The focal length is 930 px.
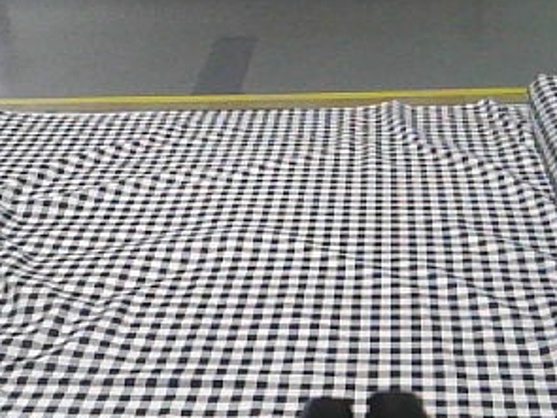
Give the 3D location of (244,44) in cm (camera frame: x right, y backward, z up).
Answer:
(-13.3, -377.3, 65.6)

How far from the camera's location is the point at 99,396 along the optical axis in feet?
2.87

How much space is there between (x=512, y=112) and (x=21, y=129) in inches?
30.48

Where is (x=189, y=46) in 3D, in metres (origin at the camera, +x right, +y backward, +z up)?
(-0.350, -3.786, 0.647)

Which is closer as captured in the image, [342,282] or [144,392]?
[144,392]

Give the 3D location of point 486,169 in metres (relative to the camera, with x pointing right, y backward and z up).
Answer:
(0.285, -1.263, 0.054)

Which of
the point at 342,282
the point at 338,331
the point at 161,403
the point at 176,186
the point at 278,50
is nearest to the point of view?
the point at 161,403

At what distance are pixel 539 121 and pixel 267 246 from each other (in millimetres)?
487

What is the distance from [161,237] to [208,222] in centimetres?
6.4

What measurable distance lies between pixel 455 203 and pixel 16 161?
64.6cm

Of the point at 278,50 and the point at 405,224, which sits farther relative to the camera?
the point at 278,50

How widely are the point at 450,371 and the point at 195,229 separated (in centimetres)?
41.8

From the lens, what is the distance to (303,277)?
1.04 meters

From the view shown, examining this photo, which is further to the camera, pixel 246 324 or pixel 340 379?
pixel 246 324

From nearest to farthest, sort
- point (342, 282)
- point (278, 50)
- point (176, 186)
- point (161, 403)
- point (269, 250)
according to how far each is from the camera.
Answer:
point (161, 403) < point (342, 282) < point (269, 250) < point (176, 186) < point (278, 50)

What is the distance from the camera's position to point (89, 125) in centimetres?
151.8

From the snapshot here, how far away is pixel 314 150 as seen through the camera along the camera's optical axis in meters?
1.37

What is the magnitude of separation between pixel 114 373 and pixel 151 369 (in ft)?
0.12

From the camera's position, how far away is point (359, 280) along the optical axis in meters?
1.02

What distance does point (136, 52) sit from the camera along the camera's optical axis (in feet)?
12.27

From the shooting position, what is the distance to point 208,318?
97.5 centimetres

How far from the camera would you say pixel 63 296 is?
104.5 cm

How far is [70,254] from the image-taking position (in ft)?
3.70
